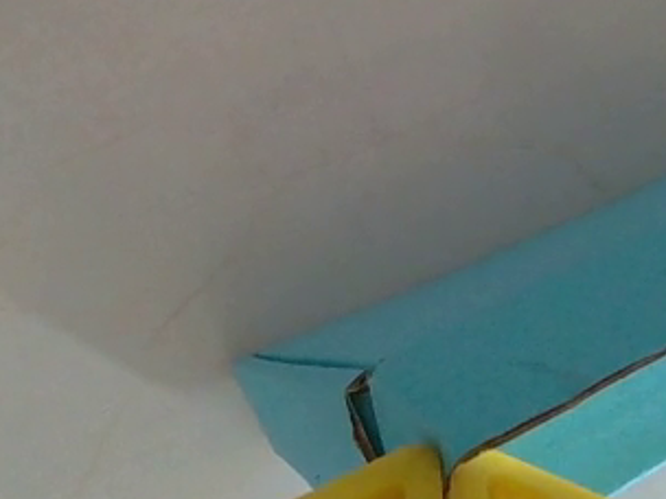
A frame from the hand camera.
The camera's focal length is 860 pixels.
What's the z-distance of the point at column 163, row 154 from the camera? Approx. 22.7cm
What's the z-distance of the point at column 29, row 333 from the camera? Approx. 22.2cm
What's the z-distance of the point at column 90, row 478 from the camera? Approx. 22.8cm
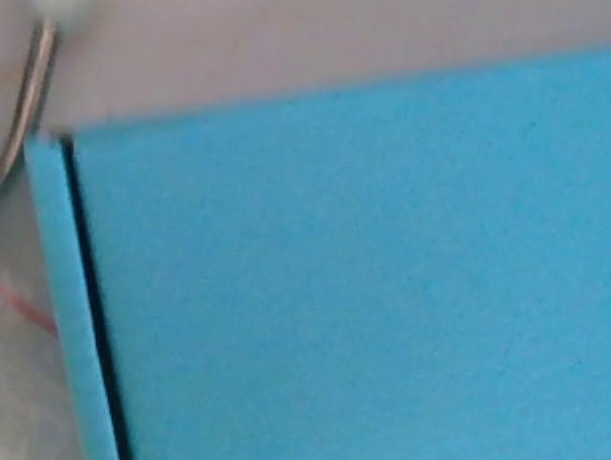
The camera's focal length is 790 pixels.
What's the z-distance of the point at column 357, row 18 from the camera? Approx. 16.2cm
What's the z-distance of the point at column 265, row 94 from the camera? Approx. 15.5cm
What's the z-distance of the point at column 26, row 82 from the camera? Approx. 13.6cm
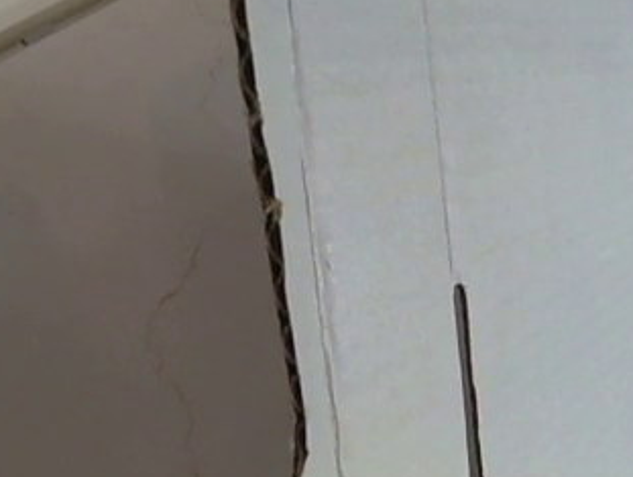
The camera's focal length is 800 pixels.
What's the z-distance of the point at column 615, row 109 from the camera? Approx. 15.7cm
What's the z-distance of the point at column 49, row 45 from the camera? Approx. 53.3cm
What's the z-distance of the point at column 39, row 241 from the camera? Approx. 39.0cm
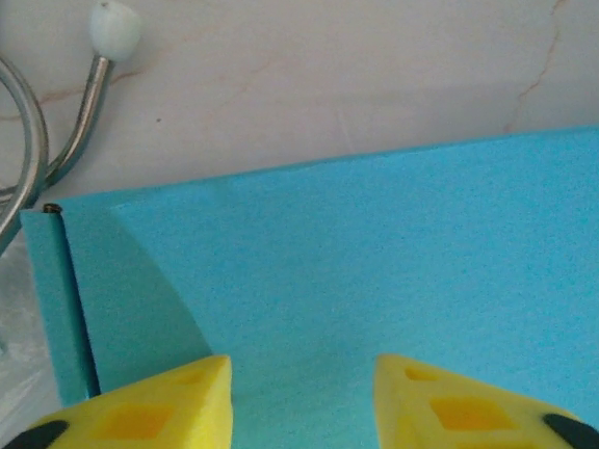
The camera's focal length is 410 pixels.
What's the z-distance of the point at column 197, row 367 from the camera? Approx. 8.4cm
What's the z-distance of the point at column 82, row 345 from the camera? Approx. 8.5cm
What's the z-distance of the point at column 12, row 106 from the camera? Approx. 9.9cm
